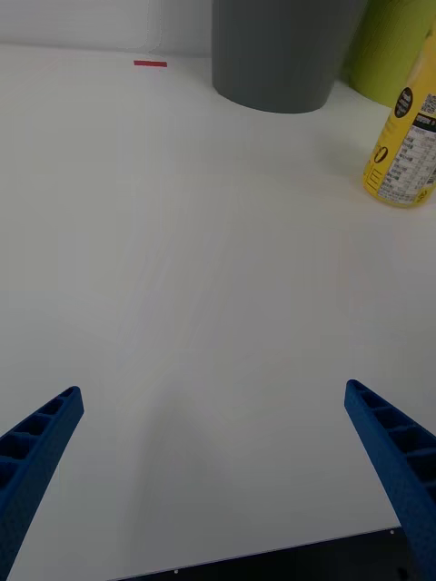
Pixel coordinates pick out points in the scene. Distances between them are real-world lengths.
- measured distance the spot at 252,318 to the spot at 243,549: 12.0 cm
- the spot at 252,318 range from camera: 22.4 cm
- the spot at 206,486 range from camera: 16.0 cm
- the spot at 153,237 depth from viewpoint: 26.4 cm
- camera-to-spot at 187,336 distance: 21.1 cm
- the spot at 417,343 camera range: 22.4 cm
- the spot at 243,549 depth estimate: 14.5 cm
